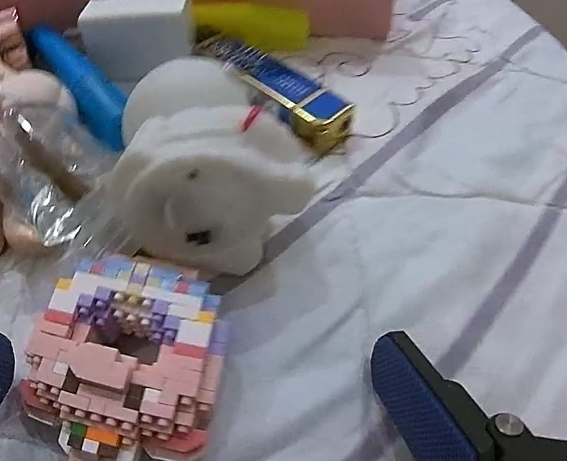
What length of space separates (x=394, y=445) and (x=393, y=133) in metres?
0.12

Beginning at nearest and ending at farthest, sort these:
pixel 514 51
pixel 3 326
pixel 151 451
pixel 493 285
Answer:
1. pixel 151 451
2. pixel 3 326
3. pixel 493 285
4. pixel 514 51

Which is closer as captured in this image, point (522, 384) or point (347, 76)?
point (522, 384)

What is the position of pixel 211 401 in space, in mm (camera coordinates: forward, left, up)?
(93, 15, -40)

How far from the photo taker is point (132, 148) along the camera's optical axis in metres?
0.10

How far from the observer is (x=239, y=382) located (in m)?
0.11

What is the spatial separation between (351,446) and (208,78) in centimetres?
11.5

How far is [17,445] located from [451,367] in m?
0.13

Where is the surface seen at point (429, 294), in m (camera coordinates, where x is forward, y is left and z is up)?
(0.130, -0.047, -0.020)

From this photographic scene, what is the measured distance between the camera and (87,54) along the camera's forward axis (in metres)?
0.17

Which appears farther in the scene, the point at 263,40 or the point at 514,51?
the point at 514,51

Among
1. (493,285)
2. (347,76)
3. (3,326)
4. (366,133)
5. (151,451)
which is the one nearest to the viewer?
(151,451)

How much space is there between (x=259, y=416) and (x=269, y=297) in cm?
3.6

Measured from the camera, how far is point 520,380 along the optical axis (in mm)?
114

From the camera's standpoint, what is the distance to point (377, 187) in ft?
0.50

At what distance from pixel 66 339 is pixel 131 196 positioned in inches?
1.57

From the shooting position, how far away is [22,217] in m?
0.12

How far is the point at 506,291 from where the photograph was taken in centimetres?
13.1

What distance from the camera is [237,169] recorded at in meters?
0.10

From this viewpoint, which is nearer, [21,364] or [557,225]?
[21,364]

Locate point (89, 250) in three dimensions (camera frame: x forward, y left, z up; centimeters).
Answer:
(12.2, 5.9, -0.7)

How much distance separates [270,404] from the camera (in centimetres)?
10.8

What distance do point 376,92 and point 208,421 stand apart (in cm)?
15.3
